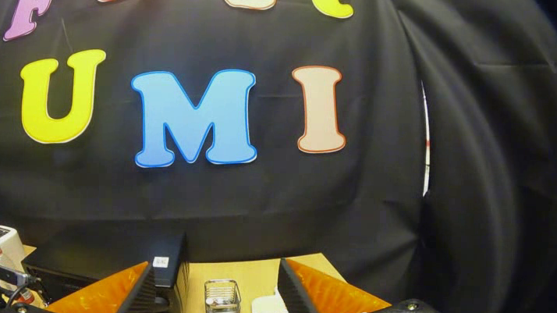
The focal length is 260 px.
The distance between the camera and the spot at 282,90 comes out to seven hundred eighteen millimetres.
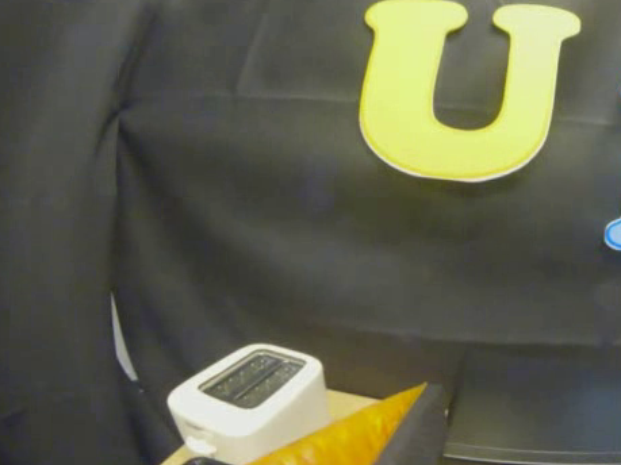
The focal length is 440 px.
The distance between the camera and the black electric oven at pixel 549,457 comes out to two hundred ninety-five millimetres.
